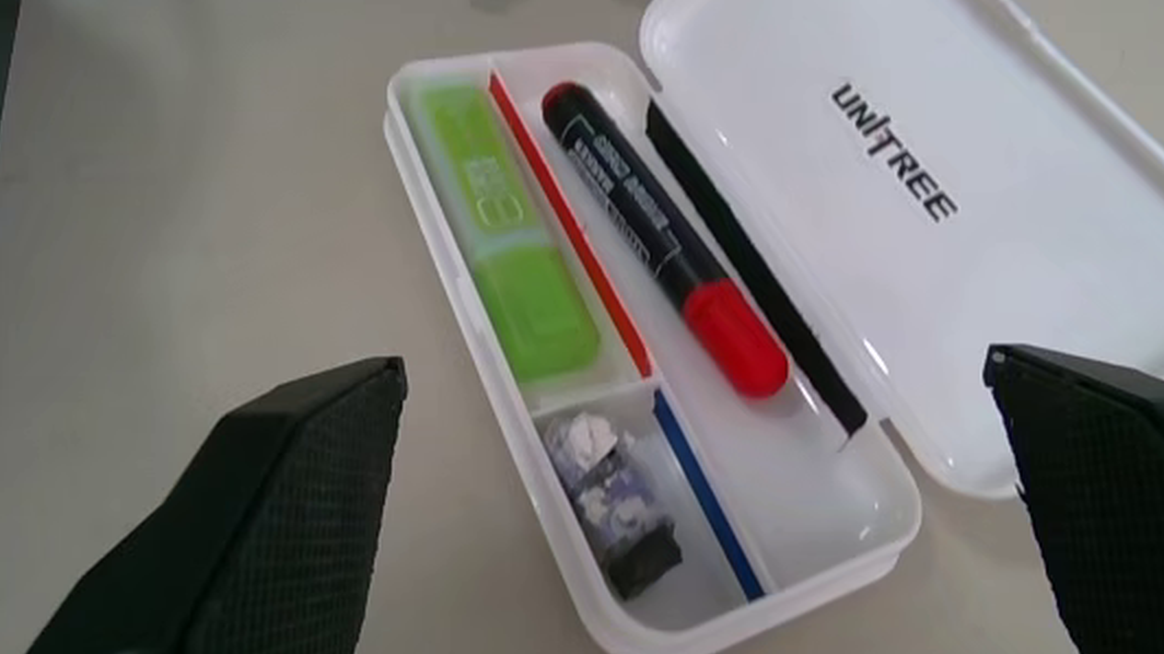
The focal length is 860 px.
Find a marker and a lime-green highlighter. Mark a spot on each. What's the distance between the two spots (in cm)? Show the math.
Marker: at (685, 270), depth ~ 25.7 cm
Lime-green highlighter: at (545, 329), depth ~ 24.2 cm
Difference in the image plane ~ 4.4 cm
Depth difference = 25.7 - 24.2 = 1.5 cm
Total distance = sqrt(difference in the image plane**2 + depth difference**2) = sqrt(4.4**2 + 1.5**2) = 4.6 cm
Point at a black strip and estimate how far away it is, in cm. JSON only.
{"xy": [784, 318], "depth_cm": 26.3}
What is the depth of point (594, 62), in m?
0.317
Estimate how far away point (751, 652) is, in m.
0.197
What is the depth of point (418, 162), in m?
0.264
